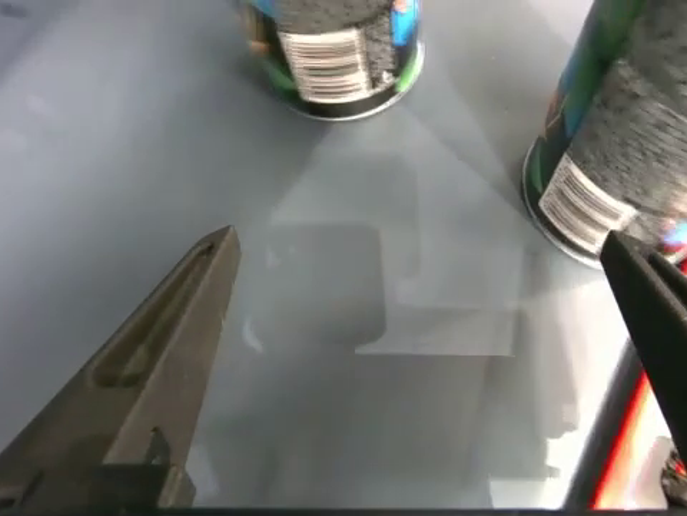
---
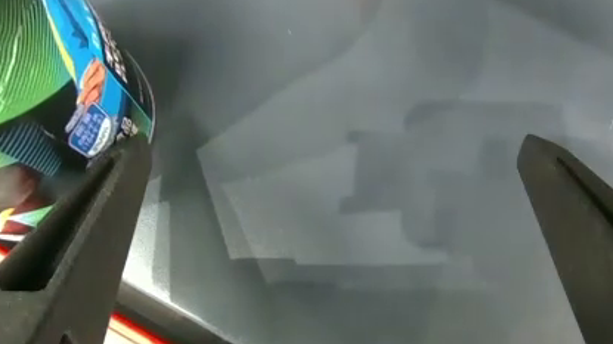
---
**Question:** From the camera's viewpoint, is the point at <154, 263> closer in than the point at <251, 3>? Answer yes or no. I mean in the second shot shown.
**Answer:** Yes.

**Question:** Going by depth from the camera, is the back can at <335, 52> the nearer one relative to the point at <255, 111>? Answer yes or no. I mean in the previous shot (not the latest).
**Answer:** Yes.

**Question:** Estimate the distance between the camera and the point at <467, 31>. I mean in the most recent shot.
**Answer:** 16 centimetres.

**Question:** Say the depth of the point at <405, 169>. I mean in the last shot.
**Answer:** 15 centimetres.

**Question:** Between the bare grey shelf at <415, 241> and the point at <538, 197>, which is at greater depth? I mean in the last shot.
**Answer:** The bare grey shelf at <415, 241>.

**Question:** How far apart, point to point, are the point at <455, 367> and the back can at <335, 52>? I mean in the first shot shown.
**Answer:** 12 centimetres.

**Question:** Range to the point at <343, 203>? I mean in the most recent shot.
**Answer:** 14 centimetres.

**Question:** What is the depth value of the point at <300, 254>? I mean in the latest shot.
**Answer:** 14 centimetres.

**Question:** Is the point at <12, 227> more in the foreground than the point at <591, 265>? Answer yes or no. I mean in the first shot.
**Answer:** No.

